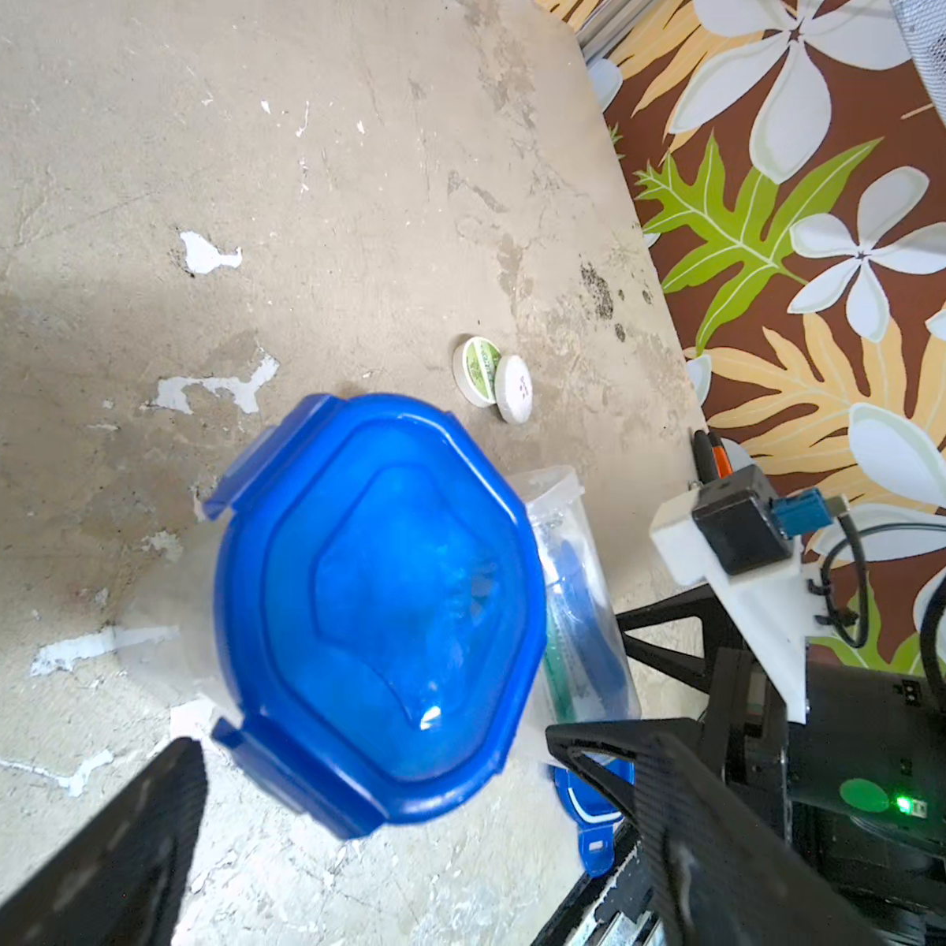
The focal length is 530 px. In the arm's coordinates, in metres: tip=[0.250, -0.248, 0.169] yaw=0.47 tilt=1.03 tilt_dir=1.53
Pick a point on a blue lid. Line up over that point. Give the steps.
Blue lid: pixel (381, 605)
Going straight down, the gripper lands at: (397, 762)
Gap right in the picture ≈ -0.005 m
Gap up in the picture ≈ 0.027 m
Picture right, in the arm's axes = (cos(yaw), sin(yaw)) = (cos(0.47), sin(0.47)) = (0.892, 0.453)
Picture up, in the arm's axes = (-sin(yaw), cos(yaw)) = (-0.453, 0.892)
Move = gap right × picture right + gap up × picture up = -0.005 × (0.892, 0.453) + 0.027 × (-0.453, 0.892) = (-0.017, 0.022) m
Target = tip + move = (0.250, -0.248) + (-0.017, 0.022) = (0.233, -0.226) m
Length of the move = √((-0.017)² + 0.022²) = 0.028 m
Lined up before the move (within 0.02 m)? 0.028 ≥ 0.02, so no
